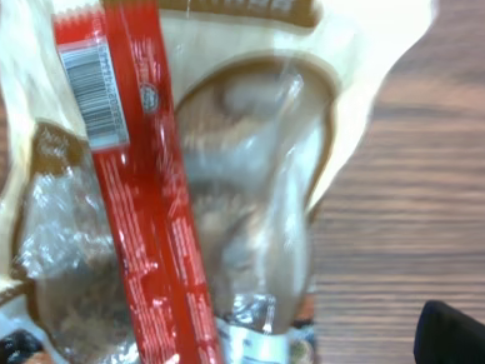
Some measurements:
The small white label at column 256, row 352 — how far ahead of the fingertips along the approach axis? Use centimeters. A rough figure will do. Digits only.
4
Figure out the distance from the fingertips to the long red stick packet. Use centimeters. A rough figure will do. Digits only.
9
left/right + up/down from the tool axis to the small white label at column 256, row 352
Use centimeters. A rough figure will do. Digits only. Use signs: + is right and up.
(2, -5)
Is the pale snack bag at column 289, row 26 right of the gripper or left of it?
right
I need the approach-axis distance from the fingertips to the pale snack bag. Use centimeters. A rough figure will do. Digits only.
7
